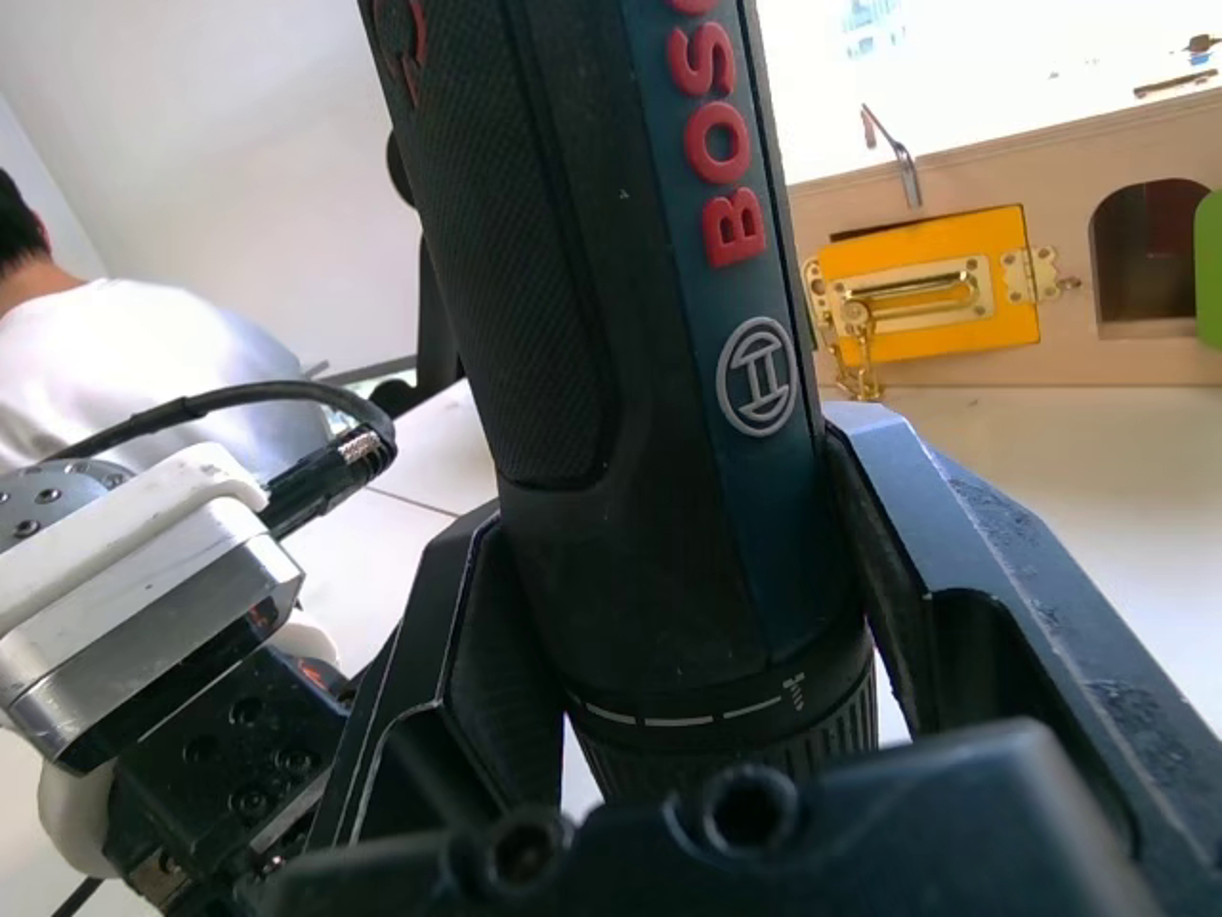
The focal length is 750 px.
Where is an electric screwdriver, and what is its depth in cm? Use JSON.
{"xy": [587, 142], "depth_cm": 5.7}
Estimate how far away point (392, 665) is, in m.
0.067
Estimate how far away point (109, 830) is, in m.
0.126
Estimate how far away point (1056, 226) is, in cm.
31.2
